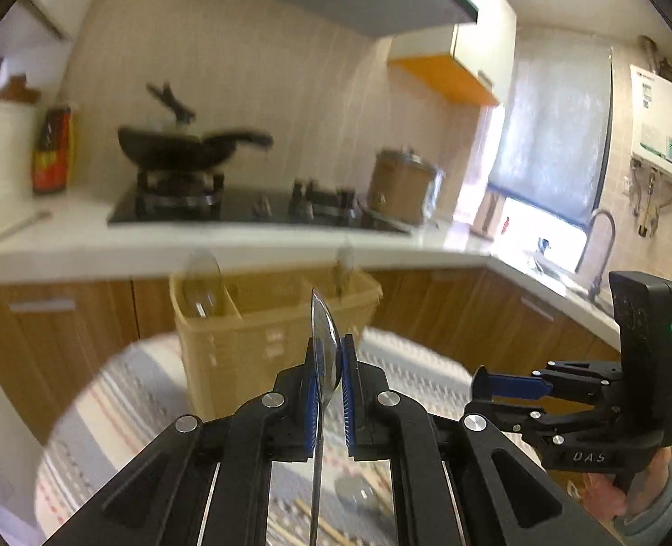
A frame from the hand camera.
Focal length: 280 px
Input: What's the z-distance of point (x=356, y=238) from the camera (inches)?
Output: 23.0 inches
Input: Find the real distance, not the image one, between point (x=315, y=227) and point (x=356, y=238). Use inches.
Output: 3.5 inches
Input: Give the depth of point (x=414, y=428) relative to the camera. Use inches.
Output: 2.6 inches
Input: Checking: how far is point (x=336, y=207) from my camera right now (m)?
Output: 0.790 metres
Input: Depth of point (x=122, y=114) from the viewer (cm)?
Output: 56.4 centimetres
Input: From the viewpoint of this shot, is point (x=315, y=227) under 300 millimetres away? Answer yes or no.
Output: No
